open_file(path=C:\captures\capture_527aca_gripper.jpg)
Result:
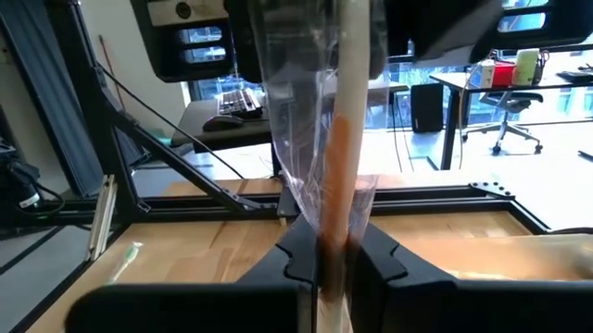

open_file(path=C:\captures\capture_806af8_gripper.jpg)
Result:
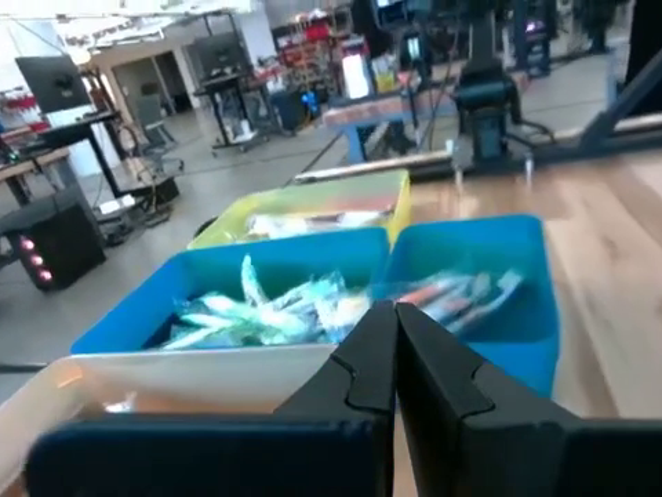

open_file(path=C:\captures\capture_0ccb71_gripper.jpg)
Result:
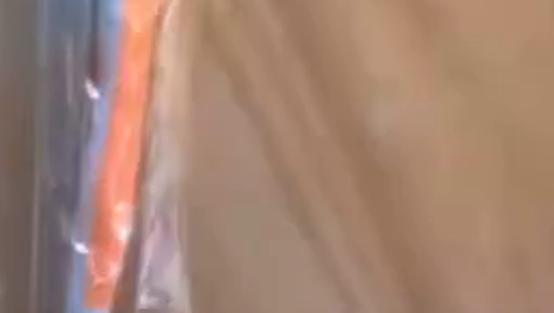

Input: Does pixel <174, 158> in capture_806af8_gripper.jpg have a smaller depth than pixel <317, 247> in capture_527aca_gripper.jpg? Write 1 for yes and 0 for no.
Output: 0
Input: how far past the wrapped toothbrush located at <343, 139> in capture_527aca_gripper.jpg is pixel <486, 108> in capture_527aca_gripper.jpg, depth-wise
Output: 320.9 centimeters.
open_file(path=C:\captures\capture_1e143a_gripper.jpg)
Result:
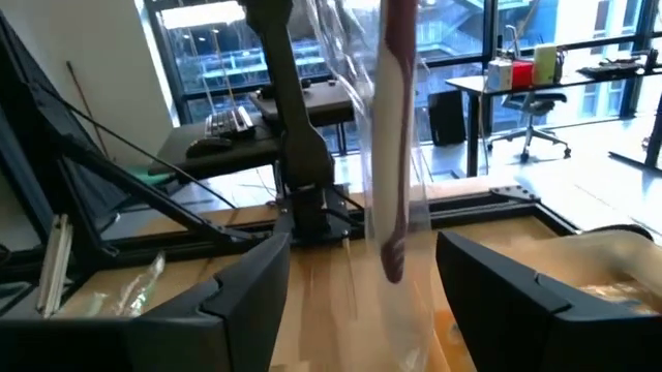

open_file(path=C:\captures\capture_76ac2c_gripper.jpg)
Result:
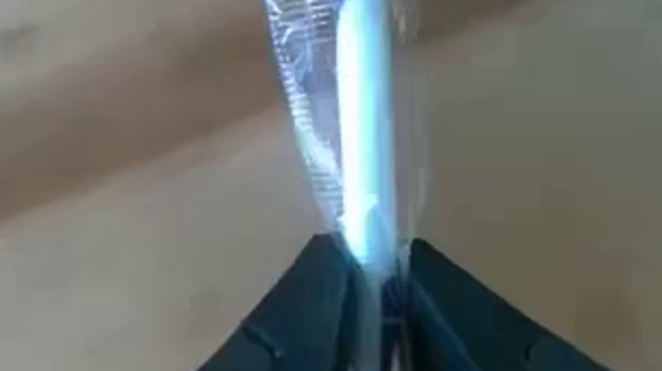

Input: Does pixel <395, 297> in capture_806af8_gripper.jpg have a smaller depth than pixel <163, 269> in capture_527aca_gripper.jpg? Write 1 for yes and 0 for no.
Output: 1
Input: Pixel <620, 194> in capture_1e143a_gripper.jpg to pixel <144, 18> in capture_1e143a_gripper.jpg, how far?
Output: 403.5 centimeters.
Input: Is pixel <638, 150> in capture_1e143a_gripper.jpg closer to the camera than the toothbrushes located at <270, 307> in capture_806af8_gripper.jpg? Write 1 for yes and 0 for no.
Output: 0
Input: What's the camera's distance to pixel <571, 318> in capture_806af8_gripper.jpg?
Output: 35.2 centimeters.
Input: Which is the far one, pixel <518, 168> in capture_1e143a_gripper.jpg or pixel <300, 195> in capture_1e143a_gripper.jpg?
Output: Pixel <518, 168> in capture_1e143a_gripper.jpg.
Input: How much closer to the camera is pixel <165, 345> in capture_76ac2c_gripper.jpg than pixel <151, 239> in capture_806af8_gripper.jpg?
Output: 357.1 centimeters.
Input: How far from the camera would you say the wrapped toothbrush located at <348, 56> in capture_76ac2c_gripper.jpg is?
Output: 10.2 centimeters.
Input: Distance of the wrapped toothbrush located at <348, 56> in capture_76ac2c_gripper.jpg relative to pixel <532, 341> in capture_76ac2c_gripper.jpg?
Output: 4.9 centimeters.
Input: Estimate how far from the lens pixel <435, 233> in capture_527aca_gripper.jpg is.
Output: 50.2 centimeters.
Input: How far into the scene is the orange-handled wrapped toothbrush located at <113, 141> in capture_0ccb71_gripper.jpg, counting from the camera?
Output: 10.1 centimeters.
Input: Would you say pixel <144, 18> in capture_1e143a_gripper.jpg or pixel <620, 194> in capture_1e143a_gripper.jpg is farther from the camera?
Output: Pixel <144, 18> in capture_1e143a_gripper.jpg.
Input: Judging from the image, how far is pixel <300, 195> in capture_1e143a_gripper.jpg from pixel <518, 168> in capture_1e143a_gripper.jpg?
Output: 286.9 centimeters.
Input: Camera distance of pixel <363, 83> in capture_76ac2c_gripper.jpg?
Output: 10.2 centimeters.
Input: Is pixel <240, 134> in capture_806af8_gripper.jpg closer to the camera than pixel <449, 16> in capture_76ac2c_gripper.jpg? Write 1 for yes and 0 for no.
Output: 0
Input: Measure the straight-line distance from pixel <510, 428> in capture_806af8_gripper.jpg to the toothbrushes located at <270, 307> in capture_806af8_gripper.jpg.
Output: 39.3 centimeters.
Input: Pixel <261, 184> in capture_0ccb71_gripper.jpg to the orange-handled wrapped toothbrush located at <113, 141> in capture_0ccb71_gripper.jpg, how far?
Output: 2.4 centimeters.
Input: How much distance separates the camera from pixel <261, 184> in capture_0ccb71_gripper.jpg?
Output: 11.0 centimeters.
